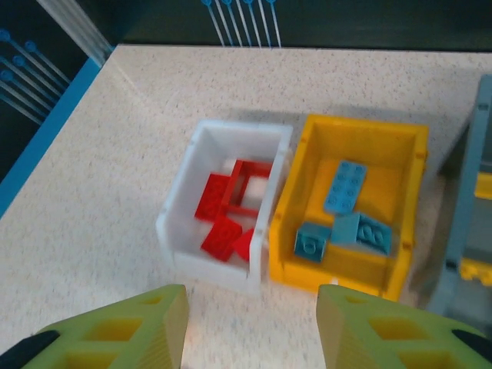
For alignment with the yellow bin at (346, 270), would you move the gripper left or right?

right

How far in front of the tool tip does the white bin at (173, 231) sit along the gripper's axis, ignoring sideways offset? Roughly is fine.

21cm

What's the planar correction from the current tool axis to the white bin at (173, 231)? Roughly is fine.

9cm to the left and 12cm down

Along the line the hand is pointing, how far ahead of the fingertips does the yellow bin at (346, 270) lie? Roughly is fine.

18cm

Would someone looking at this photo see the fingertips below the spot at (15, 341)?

no

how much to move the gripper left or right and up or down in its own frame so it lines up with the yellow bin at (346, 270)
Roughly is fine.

10cm to the right and 15cm down

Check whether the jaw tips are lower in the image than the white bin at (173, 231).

yes

